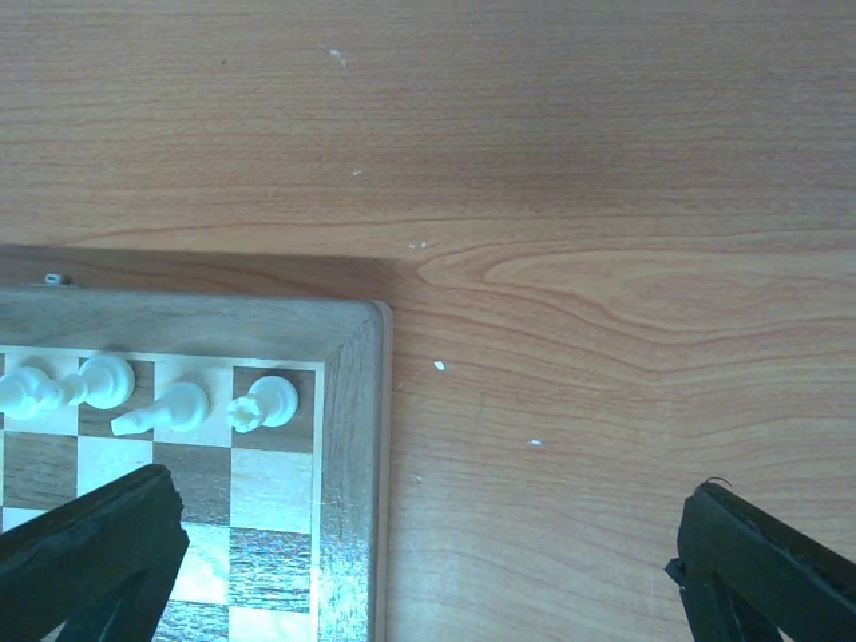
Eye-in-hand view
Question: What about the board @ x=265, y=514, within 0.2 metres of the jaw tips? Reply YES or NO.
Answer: YES.

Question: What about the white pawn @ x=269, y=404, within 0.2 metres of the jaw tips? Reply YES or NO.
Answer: YES.

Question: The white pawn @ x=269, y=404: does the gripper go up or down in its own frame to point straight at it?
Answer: Down.

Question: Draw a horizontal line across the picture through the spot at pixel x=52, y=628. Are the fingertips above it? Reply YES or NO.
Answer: YES.

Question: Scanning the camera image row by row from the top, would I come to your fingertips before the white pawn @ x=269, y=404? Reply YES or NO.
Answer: NO.

